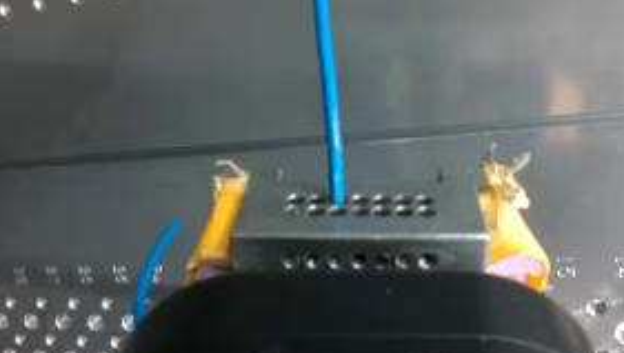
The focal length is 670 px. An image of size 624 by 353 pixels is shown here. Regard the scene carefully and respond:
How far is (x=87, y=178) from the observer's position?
318 mm

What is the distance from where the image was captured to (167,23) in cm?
28.4

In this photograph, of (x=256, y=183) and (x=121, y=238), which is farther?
(x=121, y=238)

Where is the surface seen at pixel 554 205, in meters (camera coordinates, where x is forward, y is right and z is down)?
(0.237, 0.088, 0.010)

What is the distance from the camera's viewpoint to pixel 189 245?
0.302 metres

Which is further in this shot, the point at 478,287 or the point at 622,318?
the point at 622,318

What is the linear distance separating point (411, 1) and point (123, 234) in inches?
6.70

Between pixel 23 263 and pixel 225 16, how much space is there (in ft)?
0.551

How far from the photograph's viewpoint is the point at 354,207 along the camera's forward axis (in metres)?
0.110

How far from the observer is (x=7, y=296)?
354 millimetres

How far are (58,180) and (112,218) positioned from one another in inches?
1.27

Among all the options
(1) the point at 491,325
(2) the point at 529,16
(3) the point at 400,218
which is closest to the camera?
(1) the point at 491,325

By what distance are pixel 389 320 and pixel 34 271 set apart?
30.2 cm

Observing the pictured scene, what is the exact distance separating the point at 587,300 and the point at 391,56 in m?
0.115

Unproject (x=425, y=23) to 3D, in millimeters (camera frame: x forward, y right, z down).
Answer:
(241, 41, -56)

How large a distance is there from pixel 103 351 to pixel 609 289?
0.773 feet

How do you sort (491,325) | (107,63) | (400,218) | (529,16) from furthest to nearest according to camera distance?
1. (107,63)
2. (529,16)
3. (400,218)
4. (491,325)

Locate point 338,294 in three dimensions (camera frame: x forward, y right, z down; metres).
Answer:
(0.085, 0.003, 0.015)

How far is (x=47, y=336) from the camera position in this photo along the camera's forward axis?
13.68 inches

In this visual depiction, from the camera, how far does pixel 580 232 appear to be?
23.5 cm

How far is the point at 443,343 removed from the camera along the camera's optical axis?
76 mm

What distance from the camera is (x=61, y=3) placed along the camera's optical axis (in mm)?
303
